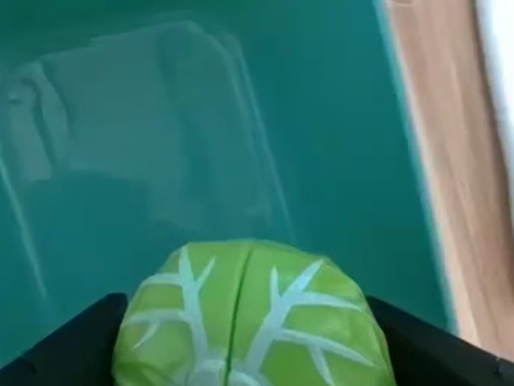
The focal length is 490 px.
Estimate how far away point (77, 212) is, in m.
0.143
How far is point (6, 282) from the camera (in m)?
0.141
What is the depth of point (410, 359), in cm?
8.2
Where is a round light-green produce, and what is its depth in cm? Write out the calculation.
Location: (251, 370)
Opposite edges: (112, 372), (393, 372)
Size in the image = 393 - 112 = 281 px
Real size ≈ 4.6 cm
Distance = focal length * real size / size in the image = 490 * 4.6 / 281 = 8.0 cm
